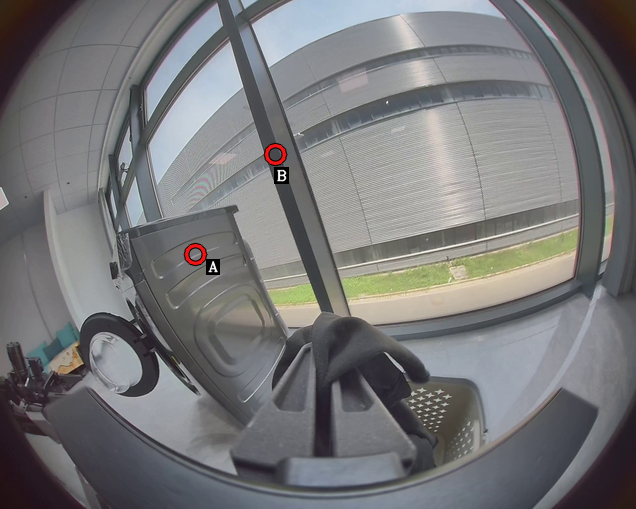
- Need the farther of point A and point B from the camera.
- Point B.
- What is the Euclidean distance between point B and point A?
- Roughly 0.451 metres.
